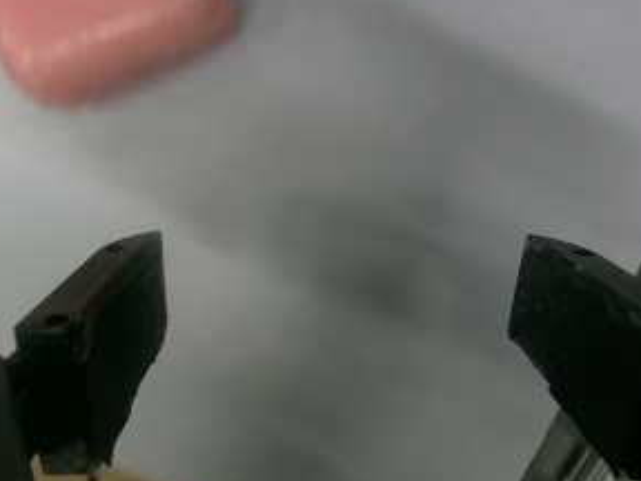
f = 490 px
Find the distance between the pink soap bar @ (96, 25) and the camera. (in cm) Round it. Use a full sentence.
The pink soap bar @ (96, 25) appears at a camera distance of 10 centimeters.
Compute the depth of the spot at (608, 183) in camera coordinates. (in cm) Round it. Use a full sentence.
The spot at (608, 183) lies at roughly 14 centimeters from the camera.
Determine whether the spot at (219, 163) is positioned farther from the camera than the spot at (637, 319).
Yes
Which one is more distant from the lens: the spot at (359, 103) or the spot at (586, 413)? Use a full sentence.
As for the spot at (359, 103) and the spot at (586, 413), the farther away is the spot at (359, 103).
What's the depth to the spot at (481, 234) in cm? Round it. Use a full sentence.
The camera sees the spot at (481, 234) at a depth of 14 centimeters.
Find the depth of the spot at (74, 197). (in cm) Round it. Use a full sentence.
Measured from the camera, the spot at (74, 197) is 14 centimeters away.
